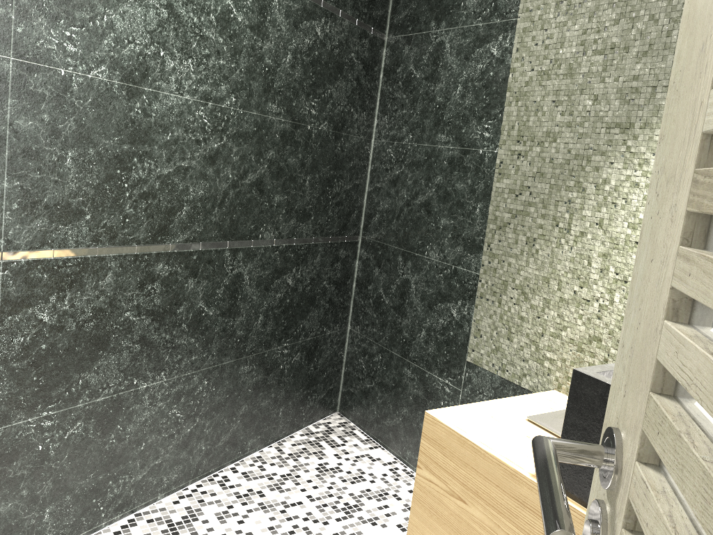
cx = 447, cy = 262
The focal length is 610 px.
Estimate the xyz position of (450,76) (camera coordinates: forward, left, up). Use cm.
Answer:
(293, -2, 90)

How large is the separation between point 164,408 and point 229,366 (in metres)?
0.35

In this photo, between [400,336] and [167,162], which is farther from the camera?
[400,336]

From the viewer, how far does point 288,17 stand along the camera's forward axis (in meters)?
2.65

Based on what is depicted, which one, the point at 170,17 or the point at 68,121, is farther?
the point at 170,17

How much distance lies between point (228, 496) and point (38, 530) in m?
0.72

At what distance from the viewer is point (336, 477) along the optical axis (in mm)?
2904

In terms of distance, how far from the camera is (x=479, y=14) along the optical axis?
2.78 meters

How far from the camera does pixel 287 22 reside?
265 cm

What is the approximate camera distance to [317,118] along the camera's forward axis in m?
2.96

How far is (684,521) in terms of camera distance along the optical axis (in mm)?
453

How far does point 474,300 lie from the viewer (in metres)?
2.76

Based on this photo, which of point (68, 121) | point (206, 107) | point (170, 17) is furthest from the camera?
point (206, 107)

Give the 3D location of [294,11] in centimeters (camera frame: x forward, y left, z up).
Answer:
(268, 67, 111)

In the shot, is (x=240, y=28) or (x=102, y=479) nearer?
(x=102, y=479)

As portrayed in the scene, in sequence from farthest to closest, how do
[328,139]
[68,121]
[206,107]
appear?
[328,139], [206,107], [68,121]

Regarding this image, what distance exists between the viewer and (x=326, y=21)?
2880mm

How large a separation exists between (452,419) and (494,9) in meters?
1.81

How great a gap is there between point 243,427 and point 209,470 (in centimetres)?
24

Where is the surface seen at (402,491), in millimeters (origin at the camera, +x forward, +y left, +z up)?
(2869, 213, -1077)

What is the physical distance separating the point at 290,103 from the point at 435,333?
1.27 meters

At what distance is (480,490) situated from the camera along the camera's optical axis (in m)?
1.76

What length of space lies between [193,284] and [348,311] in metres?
1.21
